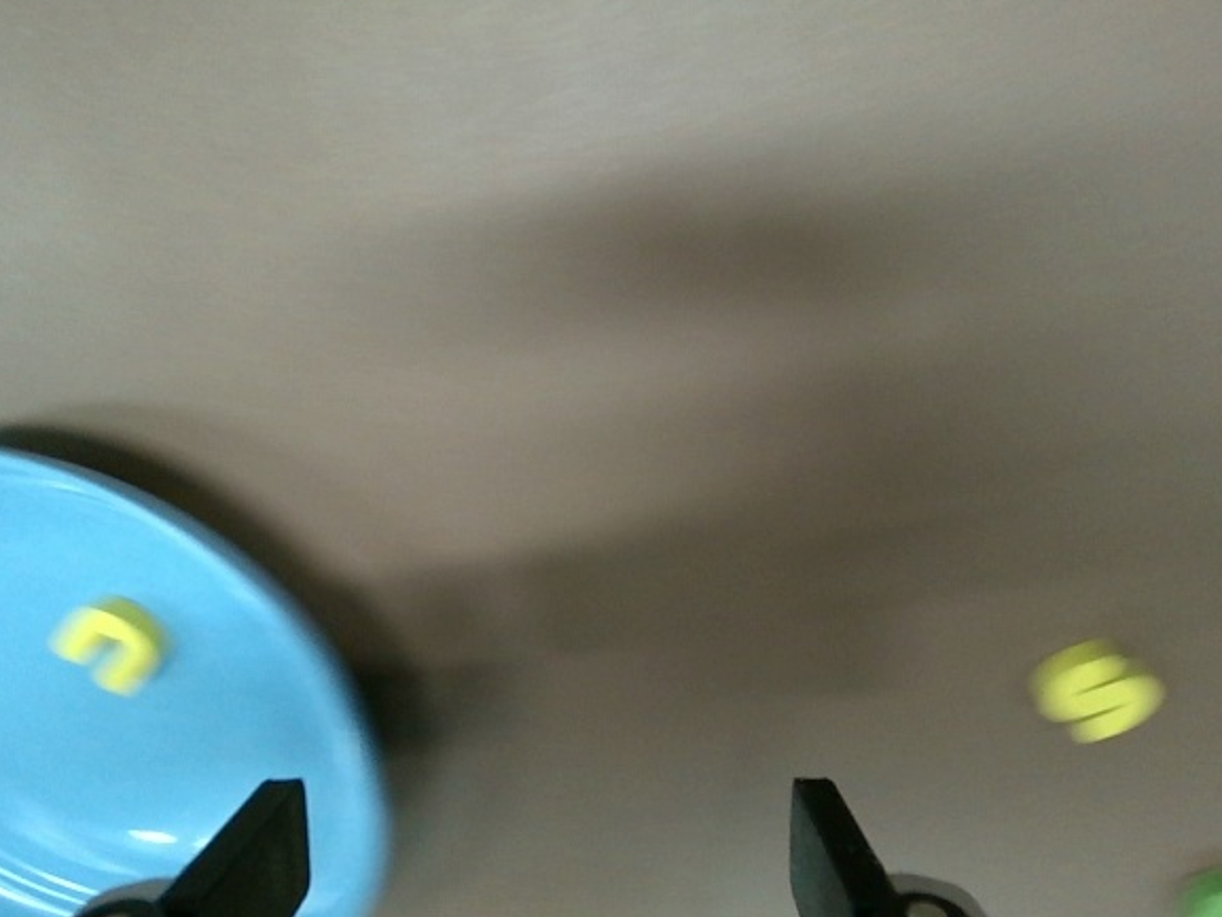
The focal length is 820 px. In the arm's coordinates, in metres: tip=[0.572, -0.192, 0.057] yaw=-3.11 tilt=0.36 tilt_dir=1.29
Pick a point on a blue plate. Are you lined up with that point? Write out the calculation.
Blue plate: at (68, 788)
Spot straight below the gripper: (591, 619)
Gap right in the image ≈ -0.169 m
Gap up in the image ≈ -0.069 m
Image right, in the arm's axes = (cos(yaw), sin(yaw)) = (cos(-3.11), sin(-3.11)) = (-1.000, -0.032)
Image up, in the arm's axes = (-sin(yaw), cos(yaw)) = (0.032, -1.000)
Move = gap right · image right + gap up · image up = -0.169 · (-1.000, -0.032) + (-0.069) · (0.032, -1.000) = (0.167, 0.074) m
Target = tip + move = (0.572, -0.192) + (0.167, 0.074) = (0.739, -0.118) m
Distance to move = √(0.167² + 0.074²) = 0.183 m
Lined up (within 0.02 m)? 0.183 ≥ 0.02, so no
